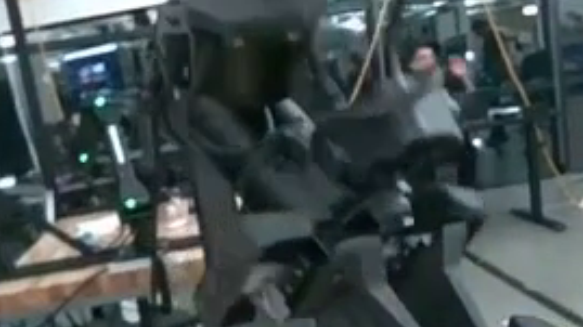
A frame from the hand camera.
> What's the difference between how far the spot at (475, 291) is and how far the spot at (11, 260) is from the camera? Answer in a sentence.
Depth difference is 1.56 meters.
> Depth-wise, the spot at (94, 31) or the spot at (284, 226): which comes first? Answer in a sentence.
The spot at (284, 226) is nearer.
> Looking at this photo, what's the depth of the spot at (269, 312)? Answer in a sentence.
That's 0.31 meters.
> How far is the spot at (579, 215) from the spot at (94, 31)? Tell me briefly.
Around 3.48 meters.
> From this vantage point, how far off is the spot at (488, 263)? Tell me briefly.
About 3.80 meters from the camera.
